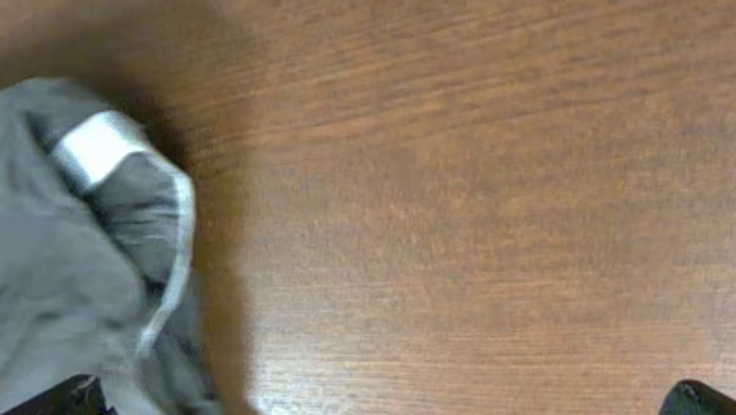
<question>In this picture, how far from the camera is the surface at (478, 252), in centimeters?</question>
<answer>around 24.9 centimeters</answer>
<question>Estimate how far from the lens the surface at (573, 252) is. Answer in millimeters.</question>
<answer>around 231 millimeters</answer>
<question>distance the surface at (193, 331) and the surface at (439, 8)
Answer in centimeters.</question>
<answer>around 20.9 centimeters</answer>
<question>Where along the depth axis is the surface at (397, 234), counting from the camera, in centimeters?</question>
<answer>around 26.4 centimeters</answer>
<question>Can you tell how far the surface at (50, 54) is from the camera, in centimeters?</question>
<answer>around 33.3 centimeters</answer>
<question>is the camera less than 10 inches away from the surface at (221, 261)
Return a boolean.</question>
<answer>false</answer>
